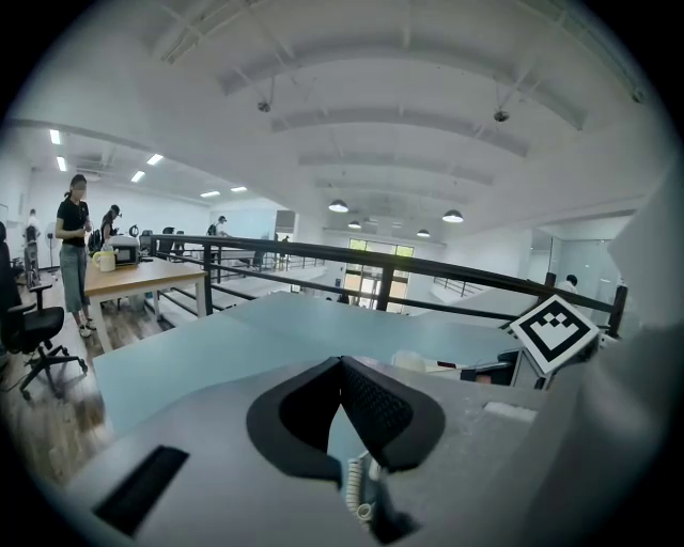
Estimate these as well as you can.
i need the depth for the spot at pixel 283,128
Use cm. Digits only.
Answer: 279.7
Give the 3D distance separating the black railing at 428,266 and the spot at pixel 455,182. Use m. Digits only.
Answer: 4.611
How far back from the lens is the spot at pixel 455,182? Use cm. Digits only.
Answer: 356.4
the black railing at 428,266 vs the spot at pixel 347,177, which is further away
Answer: spot at pixel 347,177
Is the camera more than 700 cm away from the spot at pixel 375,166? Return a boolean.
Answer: false
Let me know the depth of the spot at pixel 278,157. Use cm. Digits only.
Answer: 346.7
